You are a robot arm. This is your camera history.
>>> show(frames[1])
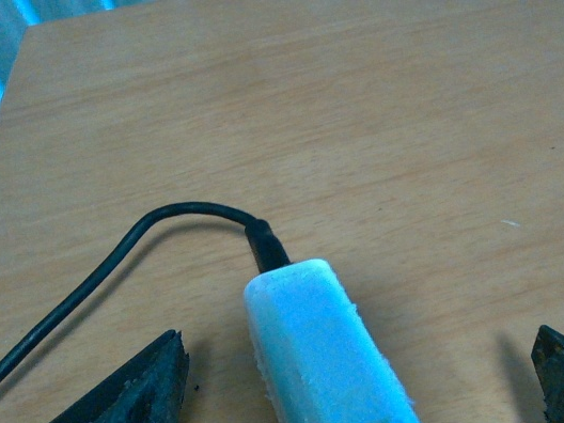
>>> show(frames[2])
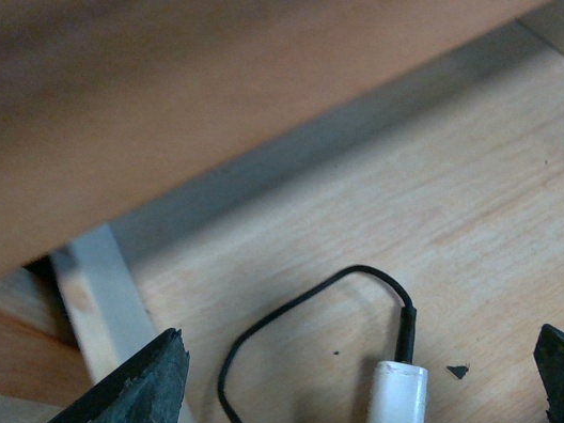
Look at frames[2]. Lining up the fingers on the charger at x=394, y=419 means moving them 3 cm right and 8 cm down.
